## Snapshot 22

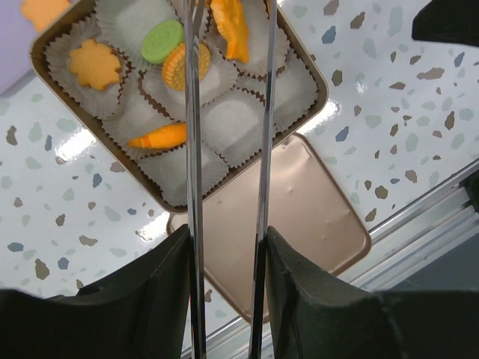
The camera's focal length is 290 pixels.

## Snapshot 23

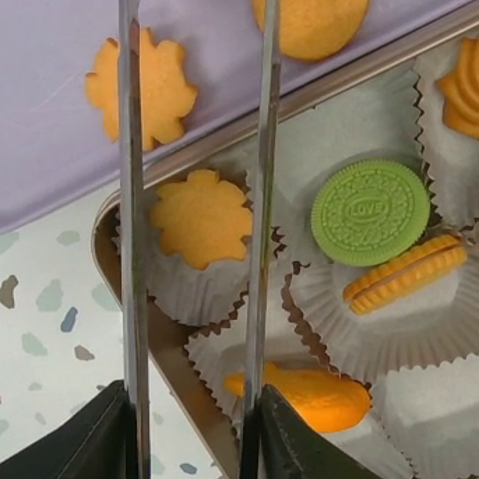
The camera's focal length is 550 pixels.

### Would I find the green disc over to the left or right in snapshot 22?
left

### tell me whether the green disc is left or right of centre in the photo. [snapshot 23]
right

